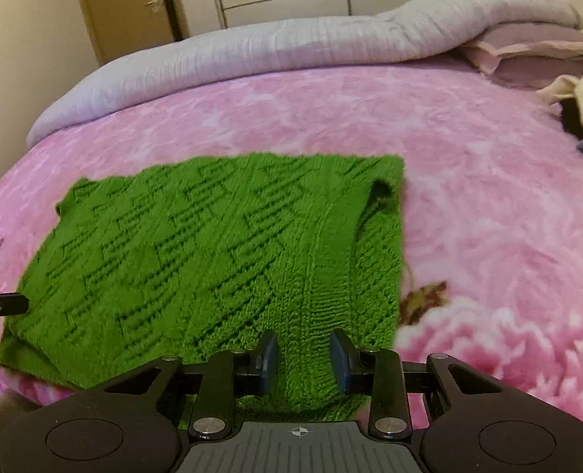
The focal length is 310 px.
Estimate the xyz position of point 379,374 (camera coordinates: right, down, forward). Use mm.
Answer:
(24, 38, 77)

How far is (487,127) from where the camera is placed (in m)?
0.412

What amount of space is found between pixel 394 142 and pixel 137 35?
8.314 ft

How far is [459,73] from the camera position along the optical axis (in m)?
0.647

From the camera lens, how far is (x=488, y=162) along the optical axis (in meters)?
0.330

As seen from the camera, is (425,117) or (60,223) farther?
(425,117)

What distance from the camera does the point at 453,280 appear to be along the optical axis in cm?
20.5

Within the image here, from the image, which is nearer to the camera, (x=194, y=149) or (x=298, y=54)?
(x=194, y=149)

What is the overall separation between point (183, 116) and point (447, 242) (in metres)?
0.602

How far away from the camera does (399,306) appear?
197mm

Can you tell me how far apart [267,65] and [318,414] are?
0.823 meters

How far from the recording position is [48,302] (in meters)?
0.217

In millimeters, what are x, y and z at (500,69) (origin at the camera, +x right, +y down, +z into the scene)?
(522, -442, 571)

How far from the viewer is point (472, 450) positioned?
4.1cm

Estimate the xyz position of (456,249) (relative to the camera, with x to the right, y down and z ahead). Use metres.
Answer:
(0.134, 0.009, 0.228)

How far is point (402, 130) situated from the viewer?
0.417 meters

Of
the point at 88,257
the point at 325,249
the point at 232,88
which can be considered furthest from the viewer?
the point at 232,88

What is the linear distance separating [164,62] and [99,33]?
2045 millimetres

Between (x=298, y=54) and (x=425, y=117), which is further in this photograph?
(x=298, y=54)

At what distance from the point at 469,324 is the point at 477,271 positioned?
0.171 ft

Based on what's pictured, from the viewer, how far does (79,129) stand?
841 millimetres

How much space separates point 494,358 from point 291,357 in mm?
130

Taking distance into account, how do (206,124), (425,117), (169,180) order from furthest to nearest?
(206,124) > (425,117) > (169,180)
